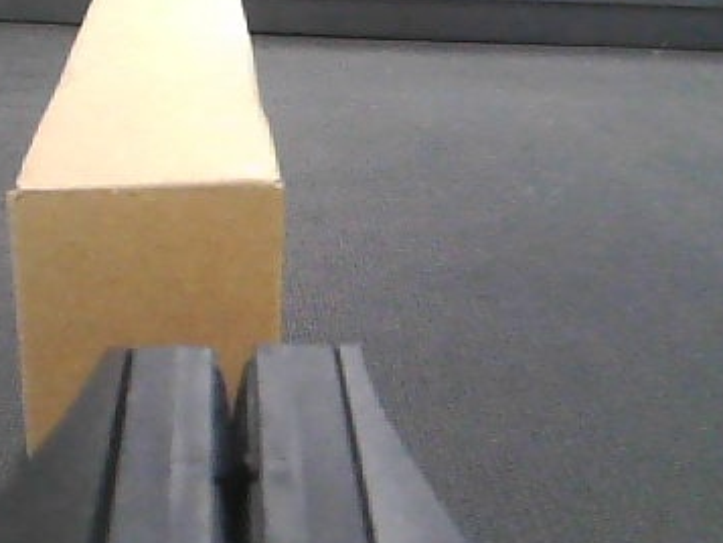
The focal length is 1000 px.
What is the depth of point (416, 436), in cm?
37.2
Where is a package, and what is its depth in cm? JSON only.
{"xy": [150, 201], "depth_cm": 19.7}
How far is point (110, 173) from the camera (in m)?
0.202
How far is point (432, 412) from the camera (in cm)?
38.7
